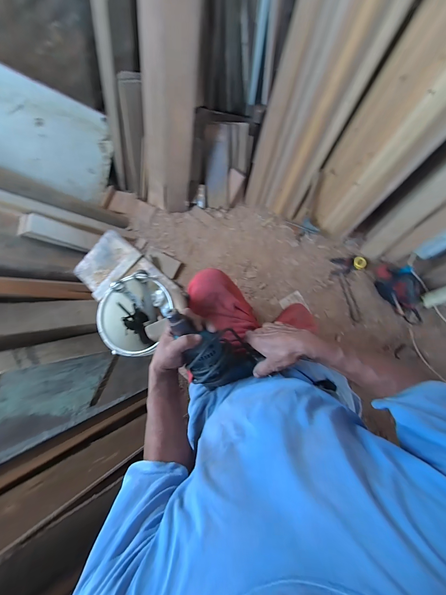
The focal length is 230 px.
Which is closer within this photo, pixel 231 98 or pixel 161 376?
pixel 161 376

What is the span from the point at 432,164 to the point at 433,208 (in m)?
0.175

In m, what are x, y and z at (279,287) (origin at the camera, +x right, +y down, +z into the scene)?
(0.313, -0.058, 1.300)

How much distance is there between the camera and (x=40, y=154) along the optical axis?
3.402 ft

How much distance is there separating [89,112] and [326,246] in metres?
1.349

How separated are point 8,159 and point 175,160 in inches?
26.92

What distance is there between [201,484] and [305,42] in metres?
1.167

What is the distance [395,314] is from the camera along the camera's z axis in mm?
1208

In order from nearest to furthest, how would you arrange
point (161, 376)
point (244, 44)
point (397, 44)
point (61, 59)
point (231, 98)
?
1. point (161, 376)
2. point (397, 44)
3. point (61, 59)
4. point (244, 44)
5. point (231, 98)

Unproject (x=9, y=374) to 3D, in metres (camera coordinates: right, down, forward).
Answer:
(-0.527, 0.189, 0.579)

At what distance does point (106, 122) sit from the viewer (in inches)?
45.40

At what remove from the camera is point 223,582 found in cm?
17.9

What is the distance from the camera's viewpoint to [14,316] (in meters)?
0.799

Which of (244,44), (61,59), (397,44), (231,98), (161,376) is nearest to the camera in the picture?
(161,376)

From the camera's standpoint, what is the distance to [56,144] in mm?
1056

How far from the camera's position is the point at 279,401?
1.246 feet

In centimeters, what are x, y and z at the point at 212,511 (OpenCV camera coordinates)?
(-1.0, 21.7, 23.8)

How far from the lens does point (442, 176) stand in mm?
911

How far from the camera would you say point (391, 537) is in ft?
0.566

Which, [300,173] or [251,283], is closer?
[300,173]

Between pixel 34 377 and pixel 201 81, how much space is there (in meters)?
1.486

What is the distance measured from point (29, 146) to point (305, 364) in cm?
136.7

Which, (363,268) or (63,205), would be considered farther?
(363,268)
